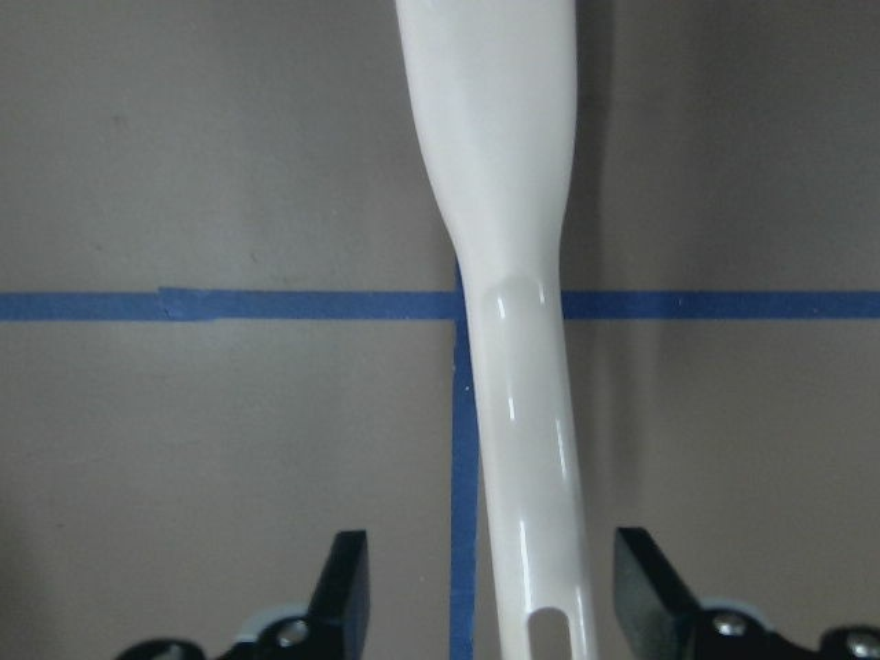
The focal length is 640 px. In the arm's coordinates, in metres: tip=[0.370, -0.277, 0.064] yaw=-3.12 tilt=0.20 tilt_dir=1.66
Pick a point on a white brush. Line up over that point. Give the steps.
White brush: at (490, 62)
Spot straight below the gripper: (489, 550)
Error right in the image ≈ 0.000 m
Error up in the image ≈ 0.118 m
Image right, in the arm's axes = (cos(yaw), sin(yaw)) = (cos(-3.12), sin(-3.12)) = (-1.000, -0.022)
Image up, in the arm's axes = (-sin(yaw), cos(yaw)) = (0.022, -1.000)
Move = error right × image right + error up × image up = 0.000 × (-1.000, -0.022) + 0.118 × (0.022, -1.000) = (0.003, -0.118) m
Goal = tip + move = (0.370, -0.277) + (0.003, -0.118) = (0.373, -0.395) m
Length of the move = √(0.003² + (-0.118)²) = 0.118 m
Lined up before the move (within 0.02 m)? 0.118 ≥ 0.02, so no
